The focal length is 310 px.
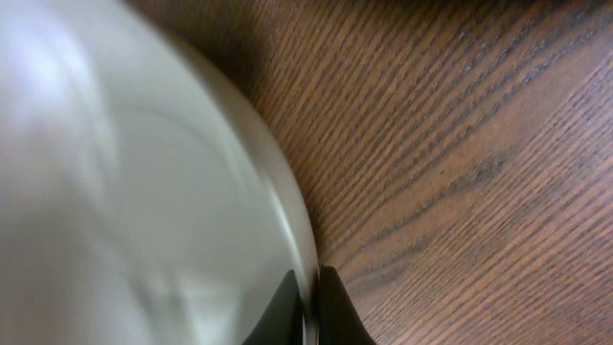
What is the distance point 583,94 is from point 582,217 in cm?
3.6

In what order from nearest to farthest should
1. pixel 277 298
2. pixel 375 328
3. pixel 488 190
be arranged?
1. pixel 277 298
2. pixel 488 190
3. pixel 375 328

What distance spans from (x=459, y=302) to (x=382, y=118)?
0.235 feet

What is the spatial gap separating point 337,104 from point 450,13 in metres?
0.043

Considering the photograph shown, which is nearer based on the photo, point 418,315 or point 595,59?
point 595,59

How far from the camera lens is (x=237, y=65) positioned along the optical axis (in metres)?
0.118

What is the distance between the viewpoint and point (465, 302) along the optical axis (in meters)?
0.110

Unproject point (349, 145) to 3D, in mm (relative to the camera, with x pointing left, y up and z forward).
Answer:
(-16, 9, 111)

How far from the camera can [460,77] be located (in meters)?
0.093

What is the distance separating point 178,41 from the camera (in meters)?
0.125

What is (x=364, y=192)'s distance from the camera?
11.3cm

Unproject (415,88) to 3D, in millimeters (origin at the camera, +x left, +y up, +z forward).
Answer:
(-35, 26, 98)

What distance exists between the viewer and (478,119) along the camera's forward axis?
94 millimetres

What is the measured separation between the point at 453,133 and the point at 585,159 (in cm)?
3.5

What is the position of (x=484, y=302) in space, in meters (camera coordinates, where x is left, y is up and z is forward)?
(-0.063, -0.046, 0.108)

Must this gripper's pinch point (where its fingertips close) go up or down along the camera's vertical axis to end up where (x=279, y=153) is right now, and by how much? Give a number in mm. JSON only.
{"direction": "up", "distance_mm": 42}

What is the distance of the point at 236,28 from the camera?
0.375 ft

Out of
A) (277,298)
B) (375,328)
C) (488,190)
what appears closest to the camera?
(277,298)

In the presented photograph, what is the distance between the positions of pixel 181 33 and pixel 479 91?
110 mm

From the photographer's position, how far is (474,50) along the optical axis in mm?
90

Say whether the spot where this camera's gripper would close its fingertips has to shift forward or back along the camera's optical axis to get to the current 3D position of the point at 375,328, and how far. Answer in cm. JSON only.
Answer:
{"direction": "forward", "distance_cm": 3.1}

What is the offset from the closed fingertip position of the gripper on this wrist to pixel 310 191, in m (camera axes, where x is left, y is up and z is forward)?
(-0.003, 0.027, 0.026)

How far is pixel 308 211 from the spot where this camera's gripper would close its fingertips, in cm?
3.5

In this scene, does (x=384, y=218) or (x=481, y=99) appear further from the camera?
(x=384, y=218)

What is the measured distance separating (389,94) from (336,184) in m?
0.037

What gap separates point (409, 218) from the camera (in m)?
0.110
